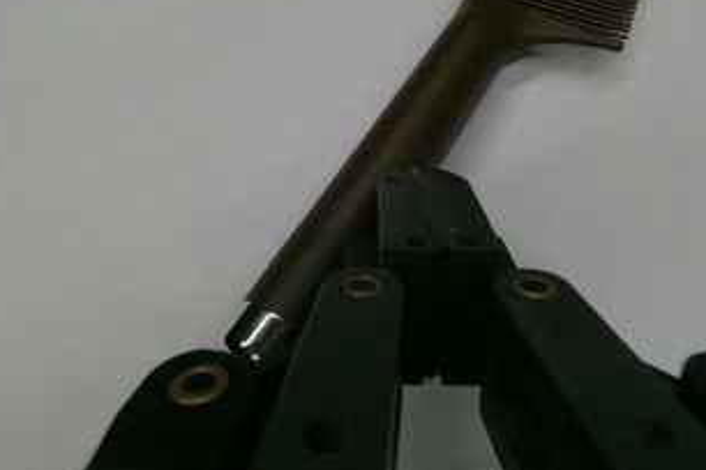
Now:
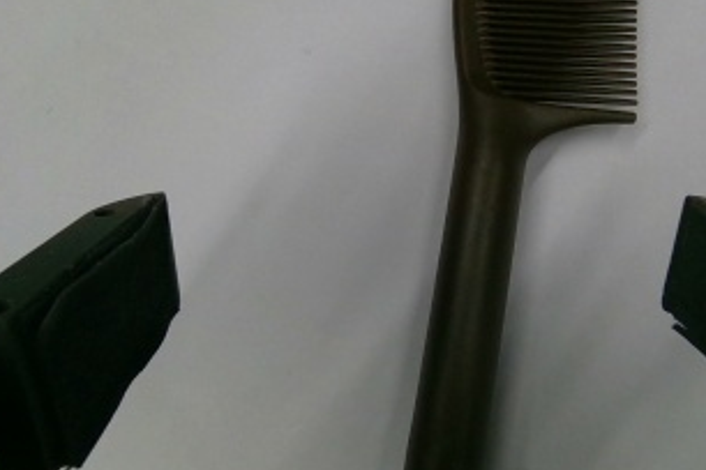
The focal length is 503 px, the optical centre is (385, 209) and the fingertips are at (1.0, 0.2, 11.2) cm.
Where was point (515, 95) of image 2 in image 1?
[518, 0]
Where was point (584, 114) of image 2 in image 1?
[577, 31]
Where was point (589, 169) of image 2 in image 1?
[562, 97]
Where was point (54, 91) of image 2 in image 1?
out of view
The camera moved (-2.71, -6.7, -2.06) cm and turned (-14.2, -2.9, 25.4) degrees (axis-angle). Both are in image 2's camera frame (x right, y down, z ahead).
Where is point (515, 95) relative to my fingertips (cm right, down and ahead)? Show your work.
Match in image 1: (518, 0)
Lens distortion: small
With the camera's turn undone = (518, 0) rotated by (14.2, 2.9, -25.4) degrees = (417, -219)
Disparity in y = -219 − 95 = -314 px
Pixels from centre = -219 − 209 = -428 px
Depth = (focal length × move down − pixels from centre × move ahead) ÷ disparity = (503 × (-6.7) − (-428) × (-2.06)) ÷ (-314) = (-3370.1 − 881.68) ÷ (-314) = -4251.78 ÷ (-314) = 13.5 cm
Right of the camera = (x − centre x) × depth ÷ focal length = (515 − 385) × 13.5 ÷ 503 = 3.5 cm
Down from the camera = (y − centre y) × depth ÷ focal length = (95 − 209) × 13.5 ÷ 503 = -3.1 cm
From the fingertips = (right, down, depth) − fingertips = (3.5, -3.1, 13.5) − (1.0, 0.2, 11.2) = (2.5, -3.3, 2.3) cm
Between the fingers? no
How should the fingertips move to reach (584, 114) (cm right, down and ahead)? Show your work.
Match in image 1: (577, 31)
Lens distortion: small
With the camera's turn undone = (577, 31) rotated by (14.2, 2.9, -25.4) degrees = (496, -216)
Disparity in y = -216 − 114 = -330 px
Pixels from centre = -216 − 209 = -425 px
Depth = (focal length × move down − pixels from centre × move ahead) ÷ disparity = (503 × (-6.7) − (-425) × (-2.06)) ÷ (-330) = (-3370.1 − 875.5) ÷ (-330) = -4245.6 ÷ (-330) = 12.9 cm
Right of the camera = (x − centre x) × depth ÷ focal length = (584 − 385) × 12.9 ÷ 503 = 5.1 cm
Down from the camera = (y − centre y) × depth ÷ focal length = (114 − 209) × 12.9 ÷ 503 = -2.4 cm
From the fingertips = (right, down, depth) − fingertips = (5.1, -2.4, 12.9) − (1.0, 0.2, 11.2) = (4.1, -2.6, 1.7) cm
Between the fingers? no
